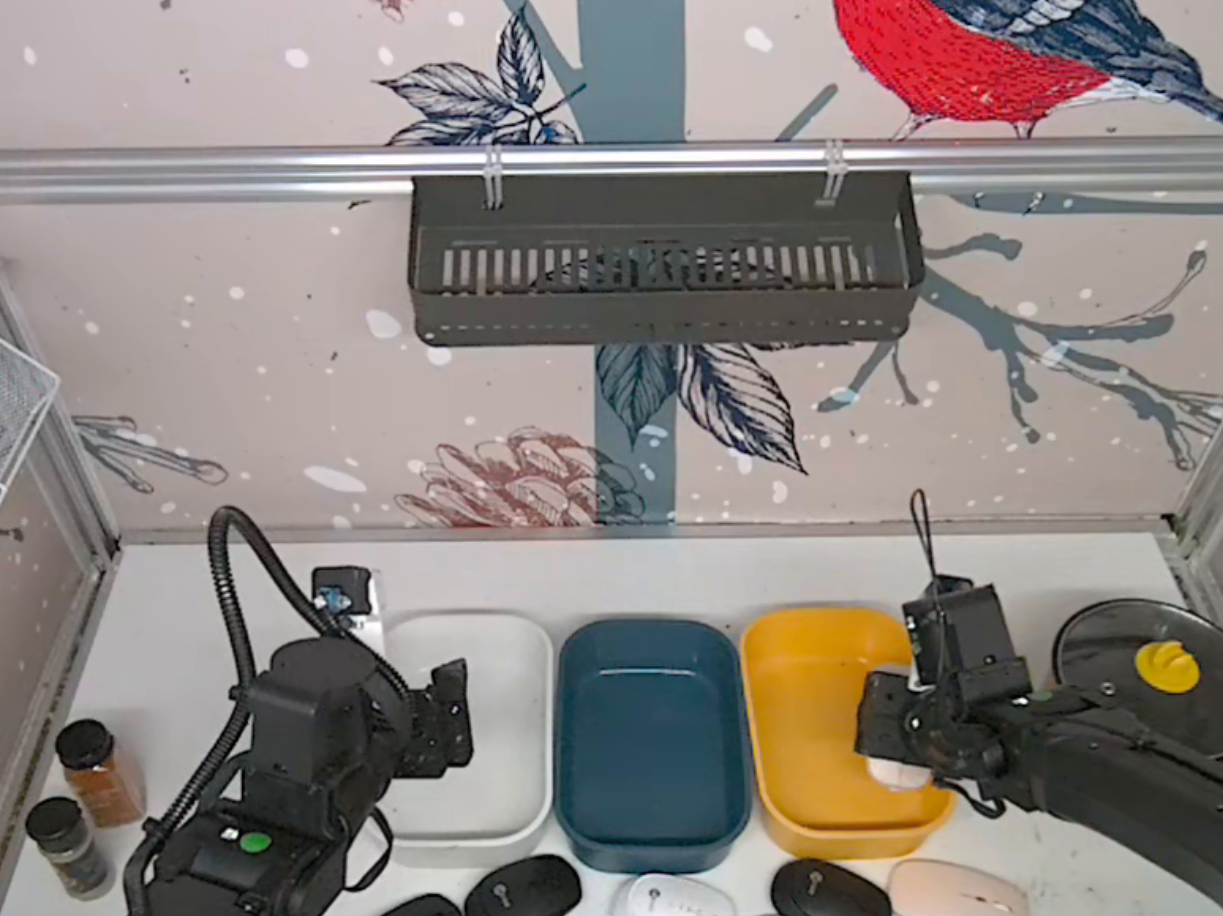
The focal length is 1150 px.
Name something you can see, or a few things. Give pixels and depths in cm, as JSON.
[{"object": "black hanging wire basket", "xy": [613, 259], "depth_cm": 106.5}, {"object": "teal storage box", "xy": [651, 719], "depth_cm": 107.6}, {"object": "glass pot lid yellow knob", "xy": [1151, 673], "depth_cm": 94.1}, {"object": "black mouse top", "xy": [523, 894], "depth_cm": 94.0}, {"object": "brown spice jar", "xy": [106, 782], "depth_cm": 96.7}, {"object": "black mouse near boxes", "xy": [812, 894], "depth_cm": 92.8}]
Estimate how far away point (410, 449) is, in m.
1.204
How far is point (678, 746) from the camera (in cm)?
104.8
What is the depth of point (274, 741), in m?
0.615
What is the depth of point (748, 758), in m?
0.963
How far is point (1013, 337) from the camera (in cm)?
110.9
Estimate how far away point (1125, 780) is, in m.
0.610
